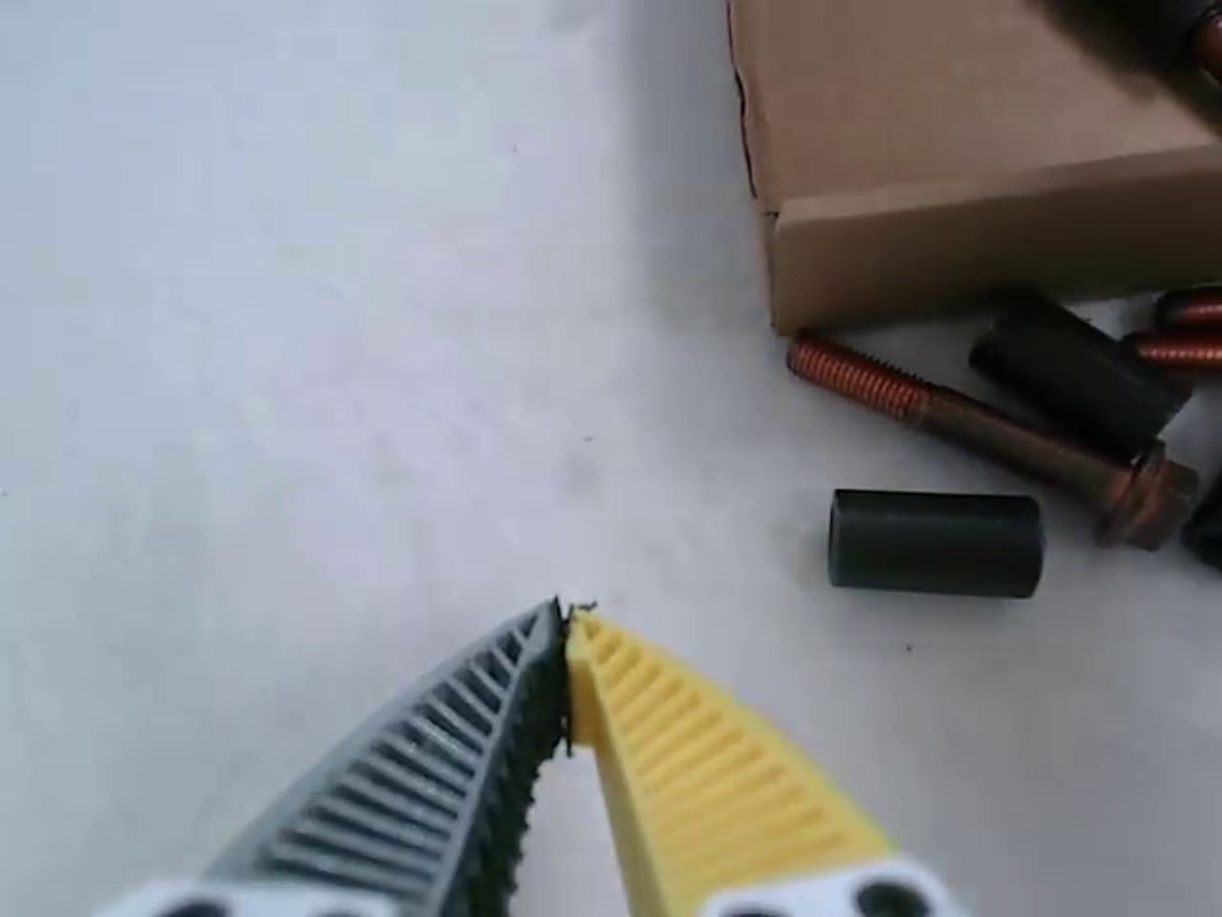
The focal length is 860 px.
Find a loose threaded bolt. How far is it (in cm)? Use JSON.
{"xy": [955, 423], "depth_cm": 16.5}
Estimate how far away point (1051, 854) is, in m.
0.141
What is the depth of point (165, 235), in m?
0.237
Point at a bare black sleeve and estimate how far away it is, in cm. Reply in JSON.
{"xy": [936, 543], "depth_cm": 15.1}
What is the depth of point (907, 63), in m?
0.198
